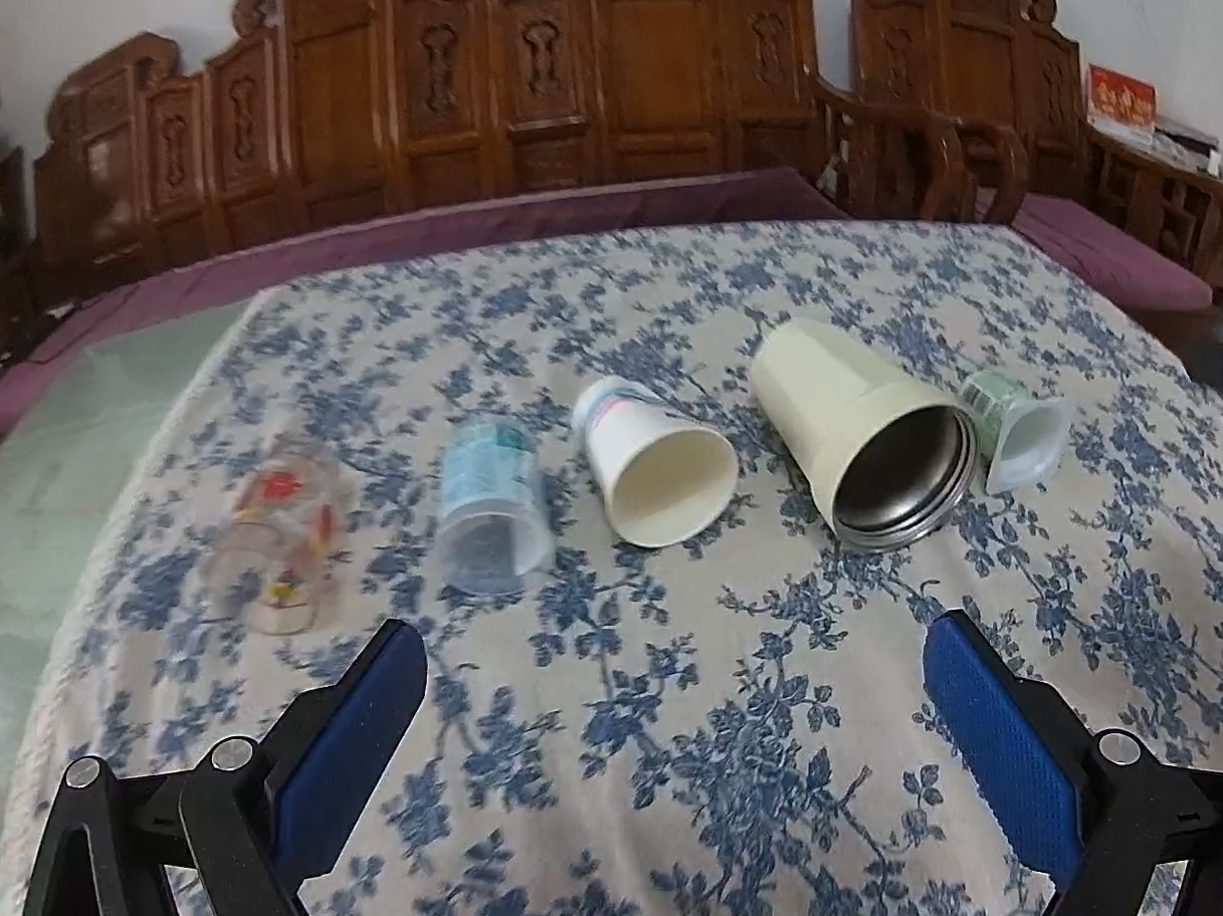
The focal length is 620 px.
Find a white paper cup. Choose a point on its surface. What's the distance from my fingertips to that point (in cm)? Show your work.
Where the fingertips would meet: pixel (677, 607), depth ≈ 13.1 cm
White paper cup: pixel (664, 473), depth ≈ 30.5 cm
Forward = object depth − fingertip depth = 30.5 − 13.1 = 17.4 cm
Right of the fingertips ≈ -0.6 cm
Down from the fingertips ≈ -2.2 cm
Distance = √(forward² + right² + down²) = √(17.4² + (-0.6)² + (-2.2)²) = 17.5 cm
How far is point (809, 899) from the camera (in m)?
0.182
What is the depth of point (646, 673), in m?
0.264
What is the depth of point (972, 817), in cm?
20.1
